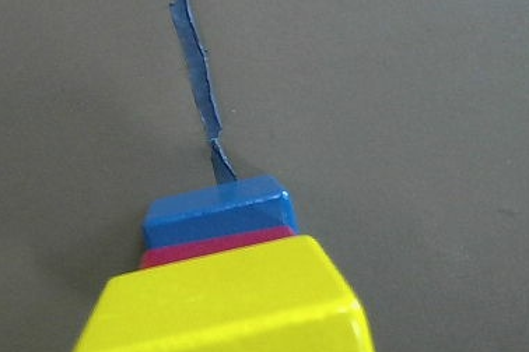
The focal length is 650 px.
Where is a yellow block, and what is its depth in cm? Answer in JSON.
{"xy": [251, 334], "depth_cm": 12.8}
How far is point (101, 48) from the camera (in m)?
0.261
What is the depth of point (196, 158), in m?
0.261
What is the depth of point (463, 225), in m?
0.263
